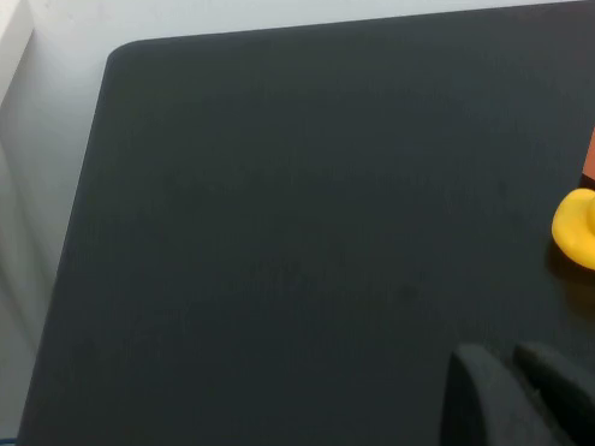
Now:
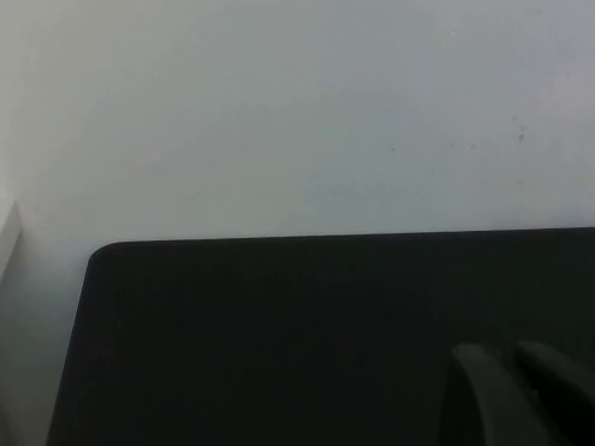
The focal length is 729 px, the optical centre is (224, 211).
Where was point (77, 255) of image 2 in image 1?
[95, 56]
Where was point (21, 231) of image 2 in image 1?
[33, 30]
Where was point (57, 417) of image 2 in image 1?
[80, 191]
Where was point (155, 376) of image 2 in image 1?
[182, 153]
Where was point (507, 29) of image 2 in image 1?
out of view
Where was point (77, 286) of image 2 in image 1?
[98, 93]
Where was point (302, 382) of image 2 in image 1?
[339, 151]
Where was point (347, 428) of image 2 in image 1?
[390, 188]
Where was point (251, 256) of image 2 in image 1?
[282, 43]
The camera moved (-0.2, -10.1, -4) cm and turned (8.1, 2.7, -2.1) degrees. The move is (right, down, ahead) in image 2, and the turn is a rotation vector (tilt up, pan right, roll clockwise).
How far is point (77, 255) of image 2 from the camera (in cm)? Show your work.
Match in image 1: (95, 56)
Lens distortion: small
Corrected for the turn = (95, 56) rotated by (-8.1, -2.7, 2.1) degrees = (66, 155)
Parallax in y = 155 − 255 = -100 px
Pixels from centre = 155 − 211 = -56 px
Depth = (focal length × move down − pixels from centre × move ahead) ÷ parallax = (729 × (-10.1) − (-56) × (-4)) ÷ (-100) = (-7362.9 − 224) ÷ (-100) = -7586.9 ÷ (-100) = 75.9 cm
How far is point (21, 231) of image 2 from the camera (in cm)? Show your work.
Match in image 1: (33, 30)
Lens distortion: small
Corrected for the turn = (33, 30) rotated by (-8.1, -2.7, 2.1) degrees = (6, 127)
Parallax in y = 127 − 231 = -104 px
Pixels from centre = 127 − 211 = -84 px
Depth = (focal length × move down − pixels from centre × move ahead) ÷ parallax = (729 × (-10.1) − (-84) × (-4)) ÷ (-104) = (-7362.9 − 336) ÷ (-104) = -7698.9 ÷ (-104) = 74.0 cm
